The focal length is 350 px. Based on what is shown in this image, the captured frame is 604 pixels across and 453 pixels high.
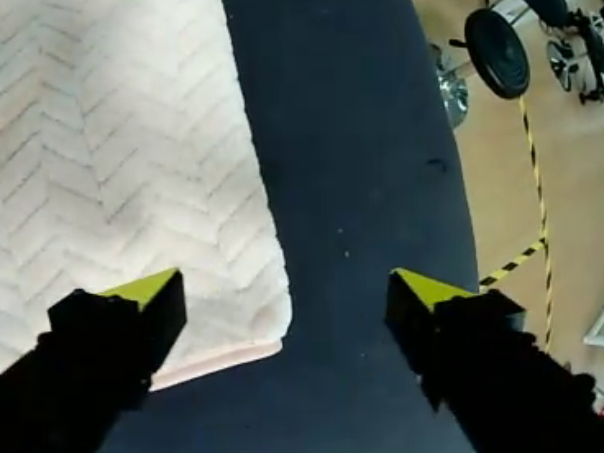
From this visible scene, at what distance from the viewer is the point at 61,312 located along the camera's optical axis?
0.232 feet

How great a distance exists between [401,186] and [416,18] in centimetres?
14.0

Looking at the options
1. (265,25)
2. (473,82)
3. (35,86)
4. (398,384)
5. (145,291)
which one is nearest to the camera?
(145,291)

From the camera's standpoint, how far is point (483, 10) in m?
0.786

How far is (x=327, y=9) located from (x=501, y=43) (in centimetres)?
90.4

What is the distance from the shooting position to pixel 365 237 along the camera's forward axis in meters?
0.217

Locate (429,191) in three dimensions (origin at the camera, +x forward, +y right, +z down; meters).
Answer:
(0.234, 0.091, -0.023)

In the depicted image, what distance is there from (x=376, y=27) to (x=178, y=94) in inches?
6.05

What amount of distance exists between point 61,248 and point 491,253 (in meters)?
1.378

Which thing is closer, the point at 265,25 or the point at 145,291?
the point at 145,291

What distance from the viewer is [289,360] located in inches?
7.93

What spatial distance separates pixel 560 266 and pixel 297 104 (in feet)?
6.057

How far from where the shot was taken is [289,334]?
0.201 metres

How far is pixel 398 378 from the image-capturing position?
9.07 inches

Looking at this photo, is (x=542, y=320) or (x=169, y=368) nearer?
(x=169, y=368)

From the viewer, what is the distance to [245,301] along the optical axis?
16.5 cm

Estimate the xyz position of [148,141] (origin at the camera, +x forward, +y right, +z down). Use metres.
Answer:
(0.160, -0.078, -0.041)

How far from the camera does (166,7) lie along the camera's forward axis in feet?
0.517

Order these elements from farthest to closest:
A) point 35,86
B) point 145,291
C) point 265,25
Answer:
1. point 265,25
2. point 35,86
3. point 145,291

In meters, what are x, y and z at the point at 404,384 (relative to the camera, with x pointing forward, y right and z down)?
(0.233, 0.076, 0.122)

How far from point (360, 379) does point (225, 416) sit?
0.091 m

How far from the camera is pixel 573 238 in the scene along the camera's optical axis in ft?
4.852

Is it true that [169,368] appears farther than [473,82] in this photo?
No
